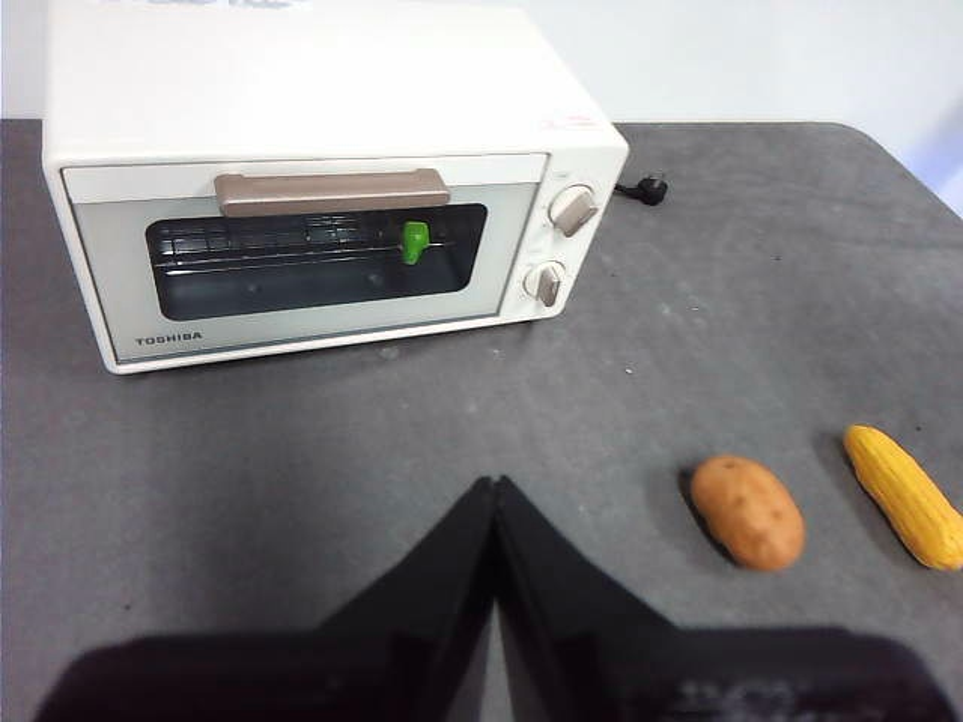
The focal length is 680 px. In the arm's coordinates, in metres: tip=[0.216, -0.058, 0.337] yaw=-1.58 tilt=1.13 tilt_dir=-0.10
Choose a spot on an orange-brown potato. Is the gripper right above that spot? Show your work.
Orange-brown potato: at (750, 512)
Where the gripper would land: below the image
Offset right in the image ≈ 0.241 m
Offset up in the image ≈ 0.196 m
Image right, in the arm's axes = (cos(yaw), sin(yaw)) = (cos(-1.58), sin(-1.58)) = (-0.009, -1.000)
Image up, in the arm's axes = (-sin(yaw), cos(yaw)) = (1.000, -0.009)
Move = offset right × image right + offset up × image up = 0.241 × (-0.009, -1.000) + 0.196 × (1.000, -0.009) = (0.194, -0.243) m
Goal = tip + move = (0.216, -0.058) + (0.194, -0.243) = (0.410, -0.301) m
Distance to move = √(0.194² + (-0.243)²) = 0.311 m
Lined up (within 0.02 m)? 0.311 ≥ 0.02, so no
